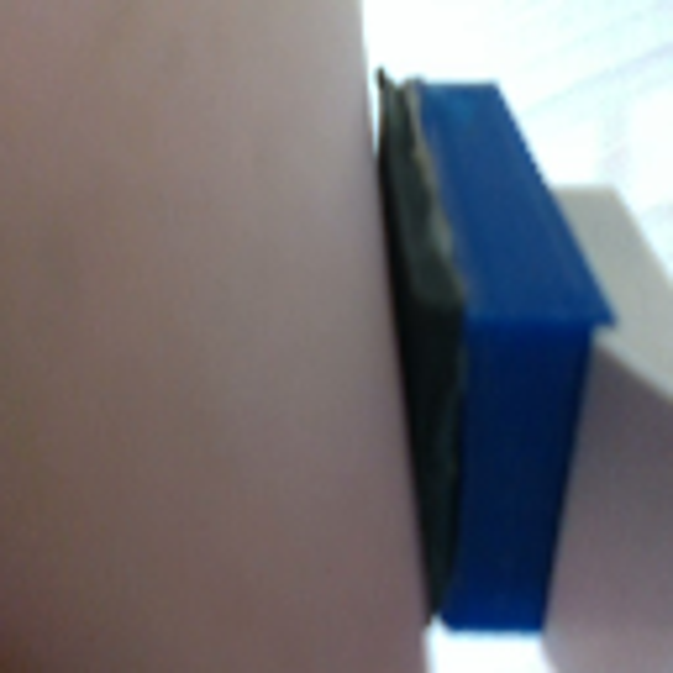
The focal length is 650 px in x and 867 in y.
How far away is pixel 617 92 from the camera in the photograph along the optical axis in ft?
0.753

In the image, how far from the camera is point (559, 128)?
0.769 feet

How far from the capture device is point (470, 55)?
0.727 ft

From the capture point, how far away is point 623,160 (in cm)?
24.0

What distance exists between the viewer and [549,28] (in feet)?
0.720

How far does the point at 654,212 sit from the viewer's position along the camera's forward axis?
0.819 feet

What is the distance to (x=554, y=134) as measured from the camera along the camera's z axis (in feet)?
0.771

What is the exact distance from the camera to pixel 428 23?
8.51 inches

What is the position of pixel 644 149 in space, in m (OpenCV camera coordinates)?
(0.112, -0.051, 0.239)

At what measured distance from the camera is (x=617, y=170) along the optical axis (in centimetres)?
24.2
